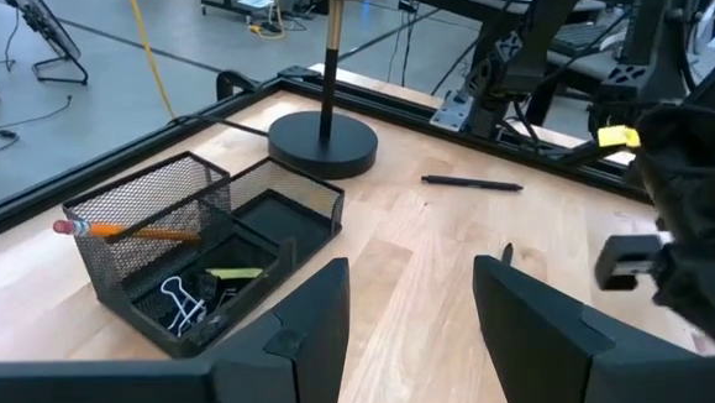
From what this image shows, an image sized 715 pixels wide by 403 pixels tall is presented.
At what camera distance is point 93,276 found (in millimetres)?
303

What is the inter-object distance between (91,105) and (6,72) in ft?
2.426

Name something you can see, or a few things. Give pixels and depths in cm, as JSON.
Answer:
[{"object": "black binder clip", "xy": [182, 301], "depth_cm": 31.8}, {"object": "pencil", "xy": [103, 230], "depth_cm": 25.2}]

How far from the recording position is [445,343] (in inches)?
13.34

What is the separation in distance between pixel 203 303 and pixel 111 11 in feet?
15.413

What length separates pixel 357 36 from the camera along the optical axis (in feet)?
13.860

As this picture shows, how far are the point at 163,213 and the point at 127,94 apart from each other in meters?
2.763

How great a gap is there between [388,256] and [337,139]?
0.684 ft

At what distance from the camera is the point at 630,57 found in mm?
367

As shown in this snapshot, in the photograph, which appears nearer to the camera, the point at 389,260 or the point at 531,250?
the point at 389,260

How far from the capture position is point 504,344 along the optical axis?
85 mm

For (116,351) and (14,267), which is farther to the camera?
(14,267)

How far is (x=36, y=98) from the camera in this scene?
95.37 inches

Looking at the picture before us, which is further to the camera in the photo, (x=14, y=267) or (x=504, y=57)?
(x=504, y=57)

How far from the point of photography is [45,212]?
40.8 centimetres

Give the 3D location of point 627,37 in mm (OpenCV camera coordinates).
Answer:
(259, -157, 368)

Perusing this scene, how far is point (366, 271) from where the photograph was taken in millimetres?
397

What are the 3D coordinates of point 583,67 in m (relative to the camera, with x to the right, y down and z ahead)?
(0.548, -0.325, 0.939)
